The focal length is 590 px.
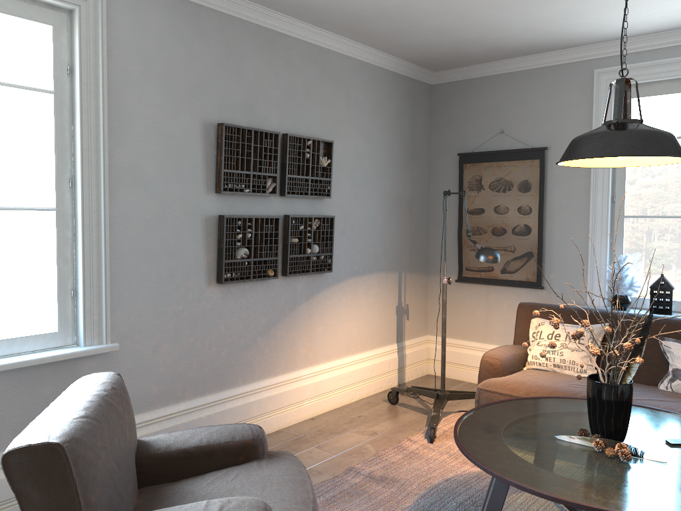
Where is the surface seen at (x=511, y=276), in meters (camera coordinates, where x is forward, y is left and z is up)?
(4.91, -1.42, -0.21)

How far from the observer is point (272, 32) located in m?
3.85

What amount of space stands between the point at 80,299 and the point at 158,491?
112cm

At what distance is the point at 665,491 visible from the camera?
2.05m

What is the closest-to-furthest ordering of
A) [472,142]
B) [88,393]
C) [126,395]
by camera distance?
[88,393] < [126,395] < [472,142]

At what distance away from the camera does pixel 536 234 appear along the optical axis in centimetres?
476

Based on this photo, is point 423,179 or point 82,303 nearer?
point 82,303

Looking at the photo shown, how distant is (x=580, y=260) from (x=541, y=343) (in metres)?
0.98

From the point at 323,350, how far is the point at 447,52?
2.51 metres

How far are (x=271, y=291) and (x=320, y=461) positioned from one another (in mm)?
1129

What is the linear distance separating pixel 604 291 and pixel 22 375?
12.8 feet

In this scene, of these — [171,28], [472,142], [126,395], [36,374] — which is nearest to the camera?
[126,395]

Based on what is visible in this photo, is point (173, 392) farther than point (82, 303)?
Yes

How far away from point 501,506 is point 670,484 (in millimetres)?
623

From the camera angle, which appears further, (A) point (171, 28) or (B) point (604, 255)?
(B) point (604, 255)

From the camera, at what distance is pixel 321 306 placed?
433 centimetres

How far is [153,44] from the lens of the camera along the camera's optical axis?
10.4 ft

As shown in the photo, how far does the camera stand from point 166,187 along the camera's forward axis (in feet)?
10.8

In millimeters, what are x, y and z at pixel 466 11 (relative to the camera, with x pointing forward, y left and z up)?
(3727, -796, 1516)

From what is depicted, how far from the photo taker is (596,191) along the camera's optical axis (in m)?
4.47

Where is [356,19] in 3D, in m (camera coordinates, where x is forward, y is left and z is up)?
(3.90, -0.10, 1.53)

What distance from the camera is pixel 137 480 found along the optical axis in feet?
7.57

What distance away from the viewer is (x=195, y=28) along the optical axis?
133 inches
